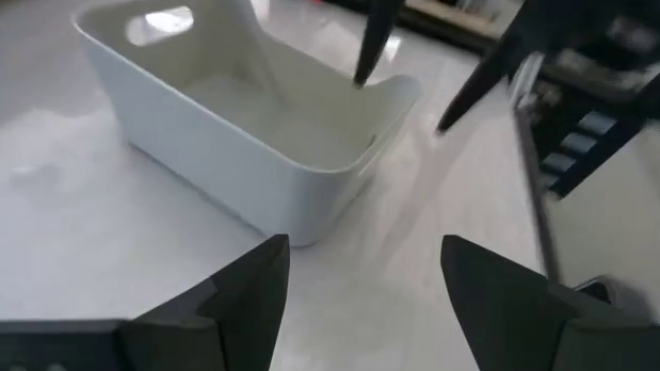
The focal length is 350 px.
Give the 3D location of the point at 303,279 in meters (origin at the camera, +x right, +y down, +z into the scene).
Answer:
(-0.016, 0.057, 0.209)

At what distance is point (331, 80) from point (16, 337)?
0.894ft

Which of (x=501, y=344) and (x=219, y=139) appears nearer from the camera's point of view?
(x=501, y=344)

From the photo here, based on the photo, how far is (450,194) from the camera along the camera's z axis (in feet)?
1.00

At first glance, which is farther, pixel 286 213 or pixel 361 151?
pixel 361 151

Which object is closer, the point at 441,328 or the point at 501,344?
the point at 501,344

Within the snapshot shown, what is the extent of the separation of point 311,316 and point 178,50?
23.5 cm

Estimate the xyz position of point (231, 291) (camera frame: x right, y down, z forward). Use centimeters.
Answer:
(-2.0, 2.1, 6.9)

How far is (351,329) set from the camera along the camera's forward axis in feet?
0.64

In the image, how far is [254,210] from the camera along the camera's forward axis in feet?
0.69

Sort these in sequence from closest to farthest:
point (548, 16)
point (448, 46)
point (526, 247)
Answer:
point (548, 16) < point (526, 247) < point (448, 46)

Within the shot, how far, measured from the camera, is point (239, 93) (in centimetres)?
32.7

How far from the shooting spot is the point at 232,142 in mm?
176

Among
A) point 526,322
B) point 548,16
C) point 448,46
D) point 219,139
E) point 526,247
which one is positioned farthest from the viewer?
point 448,46

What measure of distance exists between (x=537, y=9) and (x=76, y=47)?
1.159ft

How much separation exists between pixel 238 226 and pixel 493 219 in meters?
0.21

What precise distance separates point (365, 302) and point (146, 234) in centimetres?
13.7

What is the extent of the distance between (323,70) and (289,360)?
21.3 cm

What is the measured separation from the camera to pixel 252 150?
0.567 ft

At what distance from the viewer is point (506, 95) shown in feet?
1.52

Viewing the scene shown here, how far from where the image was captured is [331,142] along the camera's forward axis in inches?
12.38

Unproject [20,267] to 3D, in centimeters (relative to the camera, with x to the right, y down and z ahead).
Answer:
(-15.9, 4.2, 17.8)

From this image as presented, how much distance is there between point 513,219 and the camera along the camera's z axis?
0.989 ft
